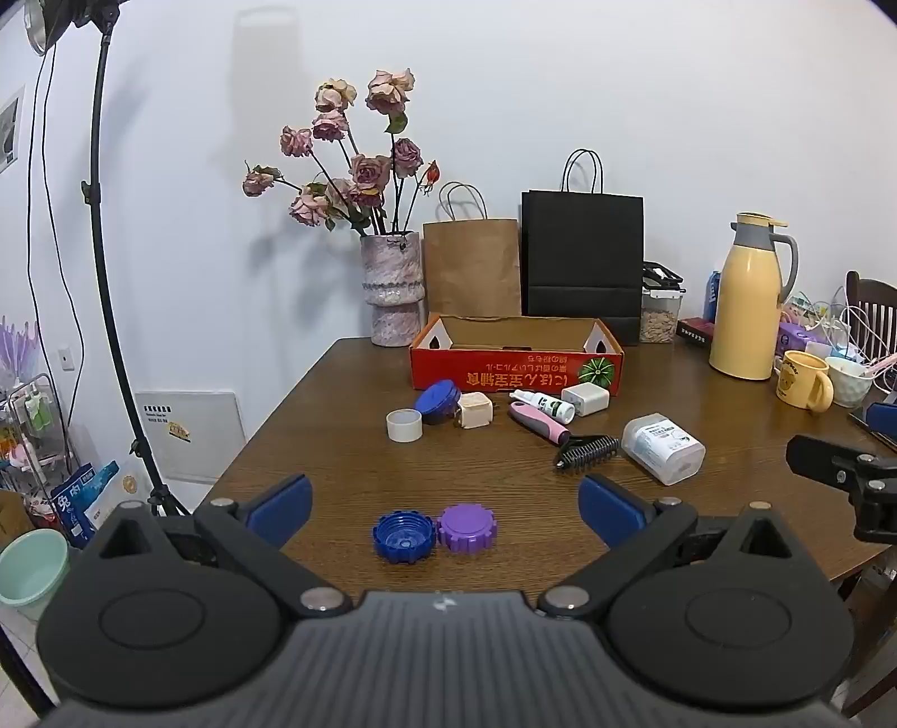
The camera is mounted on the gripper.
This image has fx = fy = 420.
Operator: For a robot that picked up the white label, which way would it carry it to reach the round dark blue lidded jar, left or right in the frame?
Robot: Left.
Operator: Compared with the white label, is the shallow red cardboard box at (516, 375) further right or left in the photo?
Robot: Left.
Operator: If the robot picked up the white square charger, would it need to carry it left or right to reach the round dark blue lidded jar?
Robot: Left.
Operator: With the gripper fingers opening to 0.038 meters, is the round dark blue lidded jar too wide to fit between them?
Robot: Yes.
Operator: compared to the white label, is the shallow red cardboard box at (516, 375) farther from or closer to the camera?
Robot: Farther.
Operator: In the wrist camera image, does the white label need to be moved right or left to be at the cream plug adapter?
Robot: Left.
